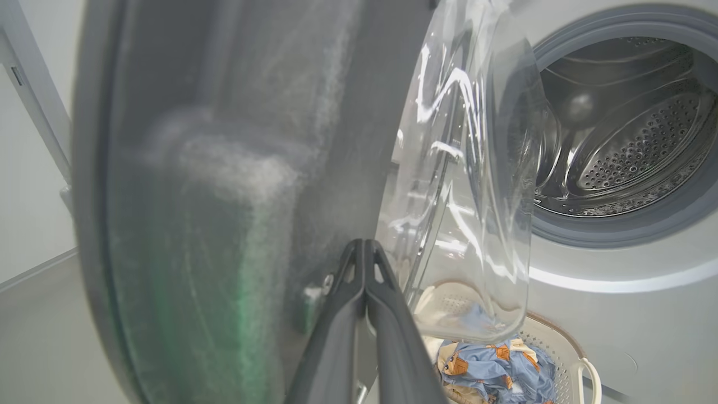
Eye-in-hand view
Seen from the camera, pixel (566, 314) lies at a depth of 49 cm.
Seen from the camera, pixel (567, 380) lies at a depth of 46 cm.
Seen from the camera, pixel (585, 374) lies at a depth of 44 cm.
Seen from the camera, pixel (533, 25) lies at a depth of 36 cm.
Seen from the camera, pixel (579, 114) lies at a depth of 61 cm.
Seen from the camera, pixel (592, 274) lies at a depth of 46 cm.
